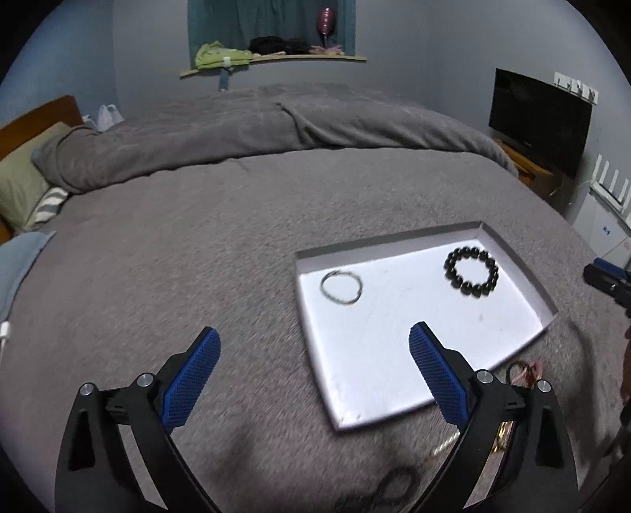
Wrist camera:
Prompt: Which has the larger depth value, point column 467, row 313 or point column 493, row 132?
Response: From the camera's viewpoint, the farther of point column 467, row 313 and point column 493, row 132 is point column 493, row 132.

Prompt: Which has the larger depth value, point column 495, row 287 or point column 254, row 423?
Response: From the camera's viewpoint, the farther of point column 495, row 287 and point column 254, row 423 is point column 495, row 287.

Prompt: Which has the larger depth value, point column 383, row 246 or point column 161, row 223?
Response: From the camera's viewpoint, the farther of point column 383, row 246 and point column 161, row 223 is point column 161, row 223.

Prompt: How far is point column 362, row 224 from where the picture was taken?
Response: From the look of it, point column 362, row 224 is 0.359 m from the camera.

